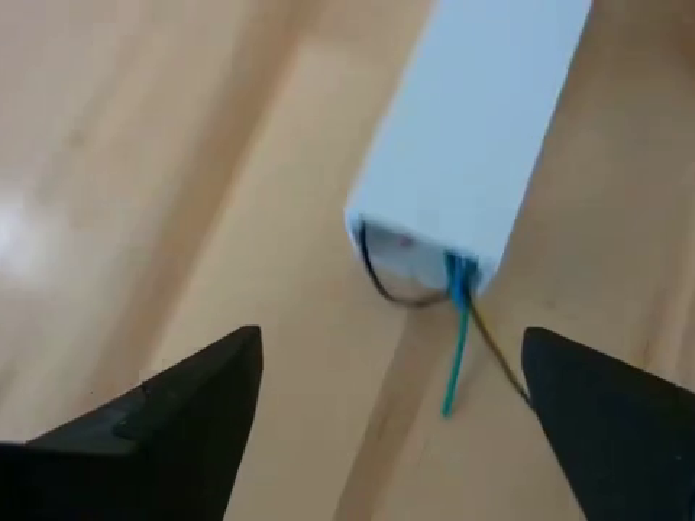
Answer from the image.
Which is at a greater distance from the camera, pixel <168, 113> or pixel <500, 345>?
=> Pixel <168, 113>
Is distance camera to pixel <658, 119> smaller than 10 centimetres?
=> Nope
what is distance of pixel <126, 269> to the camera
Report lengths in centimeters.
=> Roughly 20.6 centimetres
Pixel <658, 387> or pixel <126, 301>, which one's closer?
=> Pixel <658, 387>
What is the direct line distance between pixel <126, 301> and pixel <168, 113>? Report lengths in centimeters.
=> Roughly 8.9 centimetres
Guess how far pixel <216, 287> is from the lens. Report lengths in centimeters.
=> Roughly 19.6 centimetres
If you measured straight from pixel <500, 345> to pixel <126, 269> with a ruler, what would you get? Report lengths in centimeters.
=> Roughly 16.0 centimetres
